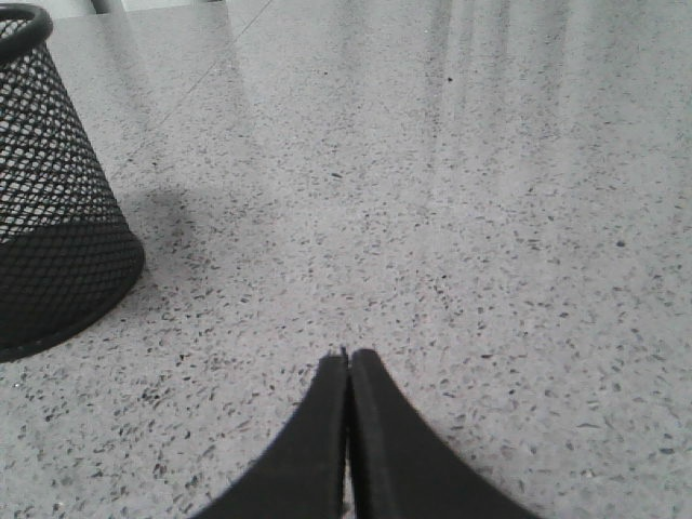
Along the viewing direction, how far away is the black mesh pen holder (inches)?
7.4 inches
